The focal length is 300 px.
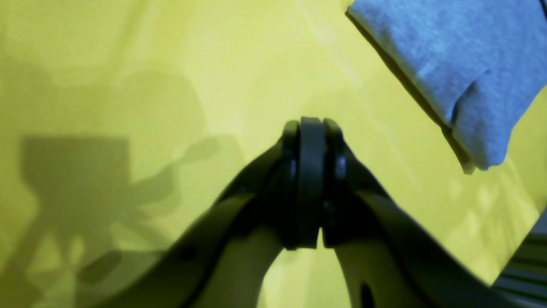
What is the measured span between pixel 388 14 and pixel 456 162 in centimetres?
14.3

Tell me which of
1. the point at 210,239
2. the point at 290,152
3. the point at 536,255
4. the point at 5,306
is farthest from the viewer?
the point at 536,255

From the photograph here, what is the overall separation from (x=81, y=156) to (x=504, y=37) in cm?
38.2

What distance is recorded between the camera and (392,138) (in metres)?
0.240

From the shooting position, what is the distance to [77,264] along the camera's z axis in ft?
0.541

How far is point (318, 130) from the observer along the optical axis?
102 millimetres

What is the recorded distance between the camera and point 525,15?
1.025ft

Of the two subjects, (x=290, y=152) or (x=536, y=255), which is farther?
(x=536, y=255)

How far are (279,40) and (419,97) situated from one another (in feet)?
0.437

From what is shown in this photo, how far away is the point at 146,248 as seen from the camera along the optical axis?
17.5 cm

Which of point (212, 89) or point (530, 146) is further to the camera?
point (530, 146)

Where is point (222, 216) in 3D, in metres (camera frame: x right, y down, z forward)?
(-0.012, 0.016, 0.077)

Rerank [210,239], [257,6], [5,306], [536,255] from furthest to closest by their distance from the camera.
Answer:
[536,255] → [257,6] → [5,306] → [210,239]

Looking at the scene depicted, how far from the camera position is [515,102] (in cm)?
28.0

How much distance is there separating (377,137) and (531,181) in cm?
19.9

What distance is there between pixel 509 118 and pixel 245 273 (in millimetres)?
308

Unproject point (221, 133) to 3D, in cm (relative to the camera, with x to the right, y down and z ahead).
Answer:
(-3.3, -1.3, 19.8)

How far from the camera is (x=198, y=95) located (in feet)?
0.653

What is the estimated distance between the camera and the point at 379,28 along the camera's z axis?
0.242 m

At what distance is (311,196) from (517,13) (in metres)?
0.370

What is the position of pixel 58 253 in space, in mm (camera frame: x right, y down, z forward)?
(-108, 51, 163)

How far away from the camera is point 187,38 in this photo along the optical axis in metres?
0.203

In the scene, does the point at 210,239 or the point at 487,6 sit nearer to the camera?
the point at 210,239
